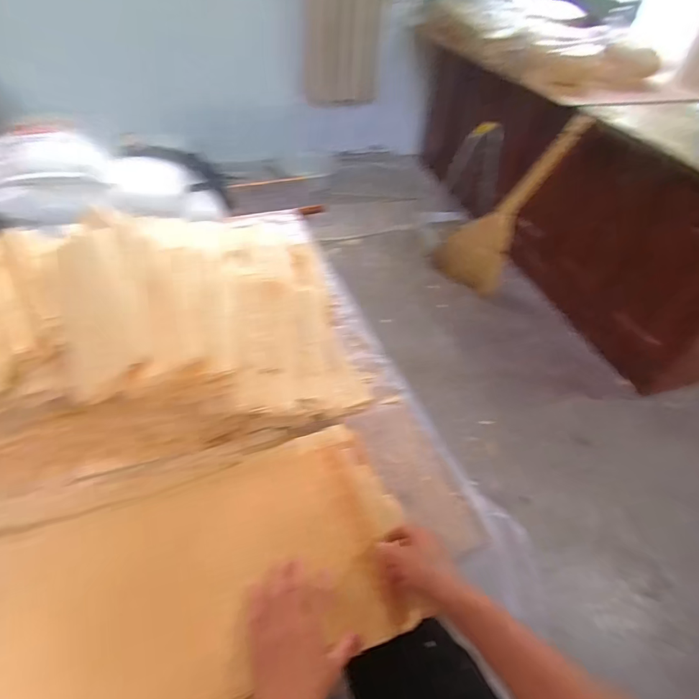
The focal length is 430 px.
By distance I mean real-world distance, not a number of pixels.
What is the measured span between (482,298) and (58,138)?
6.237 ft

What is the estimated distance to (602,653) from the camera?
109.8cm

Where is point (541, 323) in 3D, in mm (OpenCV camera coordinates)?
(790, -108, 1773)

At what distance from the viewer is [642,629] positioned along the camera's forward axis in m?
1.046

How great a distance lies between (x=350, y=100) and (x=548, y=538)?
208.3 cm

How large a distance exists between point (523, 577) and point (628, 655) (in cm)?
69.9

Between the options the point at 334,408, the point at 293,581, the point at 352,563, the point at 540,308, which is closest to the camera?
the point at 293,581

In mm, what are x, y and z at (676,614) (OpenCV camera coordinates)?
(777, 630, 1025)

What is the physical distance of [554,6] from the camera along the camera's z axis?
82.23 inches

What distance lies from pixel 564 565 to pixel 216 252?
118.1 cm

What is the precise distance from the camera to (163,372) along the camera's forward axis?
0.566 meters

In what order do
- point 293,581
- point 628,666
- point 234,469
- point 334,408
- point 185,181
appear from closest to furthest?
point 293,581 → point 234,469 → point 334,408 → point 628,666 → point 185,181

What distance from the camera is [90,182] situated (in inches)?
69.41

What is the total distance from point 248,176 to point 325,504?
7.586 feet

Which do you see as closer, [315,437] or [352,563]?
[352,563]

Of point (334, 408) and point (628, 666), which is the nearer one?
point (334, 408)

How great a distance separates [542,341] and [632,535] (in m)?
0.842

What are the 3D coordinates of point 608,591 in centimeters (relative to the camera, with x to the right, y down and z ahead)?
(64.6, 60.3, 107.5)

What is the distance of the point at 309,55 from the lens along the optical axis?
2276mm

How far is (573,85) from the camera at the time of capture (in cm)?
155.2

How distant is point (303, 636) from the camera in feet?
1.587

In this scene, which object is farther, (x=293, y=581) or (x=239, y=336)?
(x=239, y=336)

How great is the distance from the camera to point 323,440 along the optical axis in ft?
2.314
